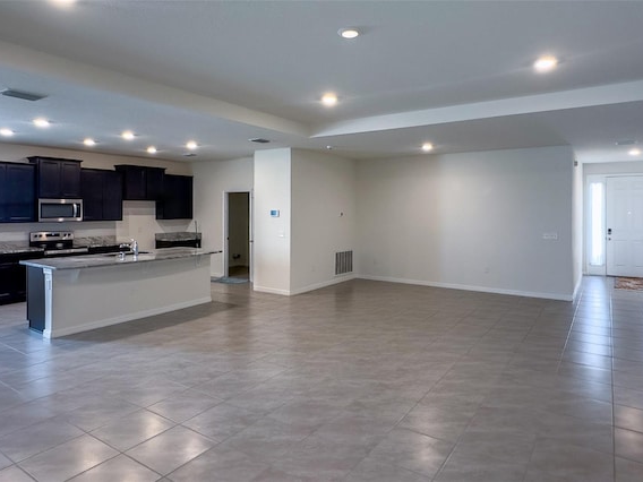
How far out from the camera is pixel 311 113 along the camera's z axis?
19.6ft

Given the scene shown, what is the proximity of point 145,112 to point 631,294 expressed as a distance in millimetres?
8574

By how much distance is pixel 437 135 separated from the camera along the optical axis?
21.3 feet

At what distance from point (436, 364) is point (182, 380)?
7.84ft

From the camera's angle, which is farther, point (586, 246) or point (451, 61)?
point (586, 246)

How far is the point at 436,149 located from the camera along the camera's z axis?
8.11 metres

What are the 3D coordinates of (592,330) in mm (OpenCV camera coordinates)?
(3429, 1139, 5600)

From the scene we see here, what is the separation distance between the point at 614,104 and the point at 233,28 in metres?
4.03

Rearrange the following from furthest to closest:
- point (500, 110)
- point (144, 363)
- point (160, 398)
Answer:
point (500, 110) → point (144, 363) → point (160, 398)

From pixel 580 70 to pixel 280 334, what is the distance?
422 cm

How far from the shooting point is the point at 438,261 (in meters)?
8.90

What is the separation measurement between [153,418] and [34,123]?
469 centimetres

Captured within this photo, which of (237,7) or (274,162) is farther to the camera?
(274,162)

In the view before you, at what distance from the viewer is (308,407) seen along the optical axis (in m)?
3.35

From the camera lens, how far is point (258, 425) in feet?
10.1

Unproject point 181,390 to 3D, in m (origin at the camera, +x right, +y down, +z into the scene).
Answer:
(-1.16, 1.25, 3.66)

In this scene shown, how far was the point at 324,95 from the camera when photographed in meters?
5.03

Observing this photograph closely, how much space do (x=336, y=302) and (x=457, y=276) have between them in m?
2.80

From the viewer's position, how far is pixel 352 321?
19.8 feet

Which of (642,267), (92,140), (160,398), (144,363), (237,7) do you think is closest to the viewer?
(237,7)

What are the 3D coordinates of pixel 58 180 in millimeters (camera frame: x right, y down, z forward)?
(-4685, -1077, 7827)

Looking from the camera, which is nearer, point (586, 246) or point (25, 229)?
point (25, 229)

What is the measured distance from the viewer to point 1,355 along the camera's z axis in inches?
179
